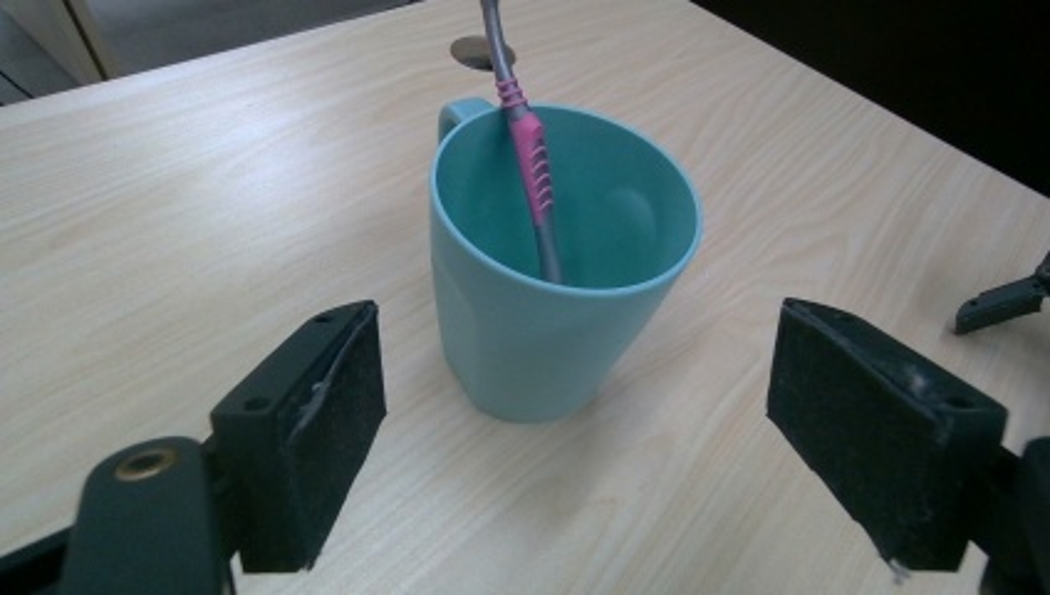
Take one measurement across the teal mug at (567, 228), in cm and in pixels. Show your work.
Physical size ≈ 12.0 cm
Edges: (567, 107), (567, 415)
Size in pixels = 415 - 107 = 308 px
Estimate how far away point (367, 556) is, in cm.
18.8
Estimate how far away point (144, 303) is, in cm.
23.2
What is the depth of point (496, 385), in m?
0.201
